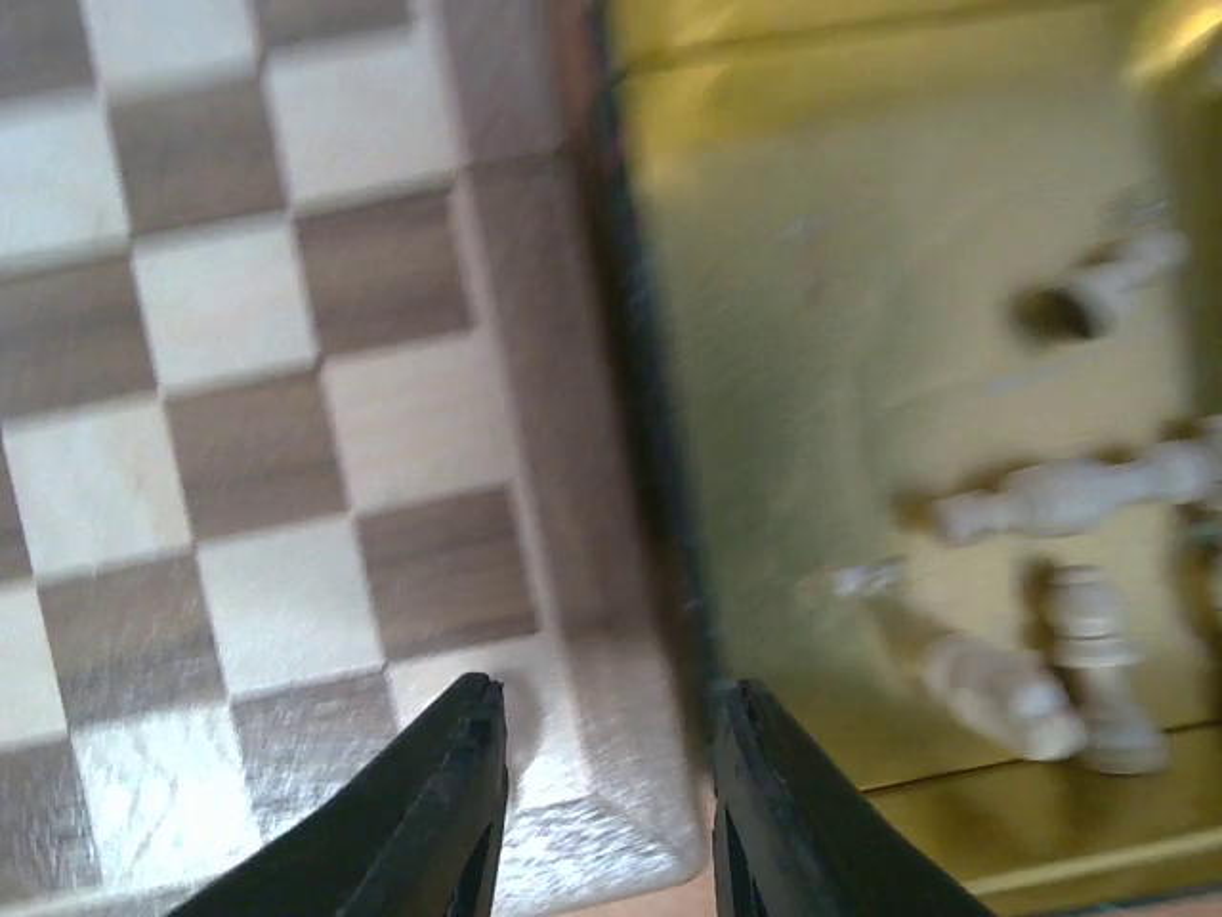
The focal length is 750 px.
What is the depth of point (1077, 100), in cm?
16.9
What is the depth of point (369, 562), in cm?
14.2
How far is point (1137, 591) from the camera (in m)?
0.17
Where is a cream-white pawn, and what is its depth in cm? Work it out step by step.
Pixel: (1093, 650)
Opposite edges: (1074, 566), (1130, 775)
Size in pixels = sqrt((1130 - 1074)**2 + (775 - 566)**2) = 216 px
Physical size ~ 4.4 cm
Depth = focal length * physical size / size in pixels = 750 * 4.4 / 216 = 15.3 cm
